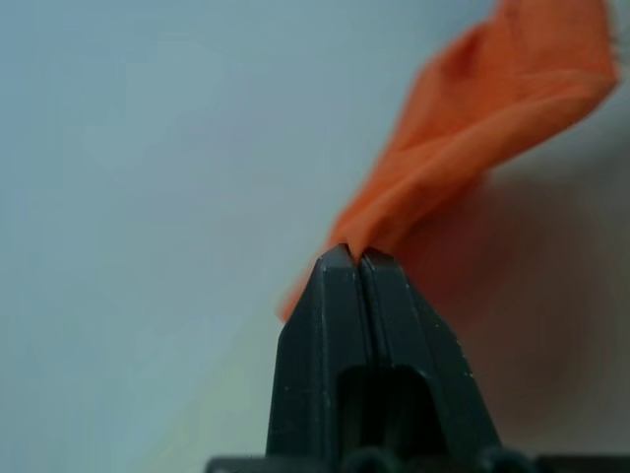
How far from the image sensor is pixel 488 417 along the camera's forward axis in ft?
0.191

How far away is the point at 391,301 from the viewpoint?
69mm

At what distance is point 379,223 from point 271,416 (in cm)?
4.9

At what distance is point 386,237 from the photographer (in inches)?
3.66

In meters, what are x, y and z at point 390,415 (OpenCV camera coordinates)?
(0.012, 0.029, 0.062)

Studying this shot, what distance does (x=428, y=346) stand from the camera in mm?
63

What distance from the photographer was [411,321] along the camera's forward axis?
0.216 ft

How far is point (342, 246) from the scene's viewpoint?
0.288 feet

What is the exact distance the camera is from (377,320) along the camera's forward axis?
0.066m

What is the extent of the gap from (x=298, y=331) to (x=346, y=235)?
0.031 metres

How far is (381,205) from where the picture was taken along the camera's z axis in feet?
0.301

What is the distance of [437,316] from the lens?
0.068 meters

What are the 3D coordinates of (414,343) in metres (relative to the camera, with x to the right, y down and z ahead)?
(0.016, 0.017, 0.063)

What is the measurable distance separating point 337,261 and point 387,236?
20 mm

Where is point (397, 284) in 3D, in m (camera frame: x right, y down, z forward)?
(0.016, 0.009, 0.073)
